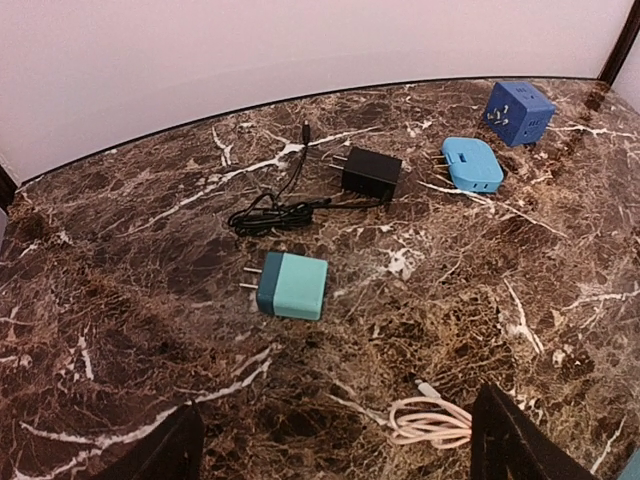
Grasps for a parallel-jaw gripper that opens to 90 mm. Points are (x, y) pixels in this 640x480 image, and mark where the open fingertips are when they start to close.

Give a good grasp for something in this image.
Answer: [[286, 198], [296, 237]]

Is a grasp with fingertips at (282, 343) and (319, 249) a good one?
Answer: Yes

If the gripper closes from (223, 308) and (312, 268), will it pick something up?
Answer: No

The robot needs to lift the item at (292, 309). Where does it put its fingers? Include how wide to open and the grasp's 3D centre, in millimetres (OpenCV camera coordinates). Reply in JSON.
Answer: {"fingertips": [[249, 285], [338, 299]], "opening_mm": 67, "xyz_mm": [-13, 38, 250]}

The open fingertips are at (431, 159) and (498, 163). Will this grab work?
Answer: Yes

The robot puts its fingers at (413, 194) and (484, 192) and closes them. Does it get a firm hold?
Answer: No

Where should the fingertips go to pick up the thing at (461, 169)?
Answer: [[430, 159], [504, 171]]

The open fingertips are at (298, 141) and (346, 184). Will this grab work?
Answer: No

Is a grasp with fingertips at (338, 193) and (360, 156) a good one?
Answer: Yes

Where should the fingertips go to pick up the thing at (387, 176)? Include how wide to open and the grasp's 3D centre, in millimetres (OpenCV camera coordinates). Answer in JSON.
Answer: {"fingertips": [[331, 178], [406, 193]], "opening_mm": 71, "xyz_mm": [52, -50, 308]}

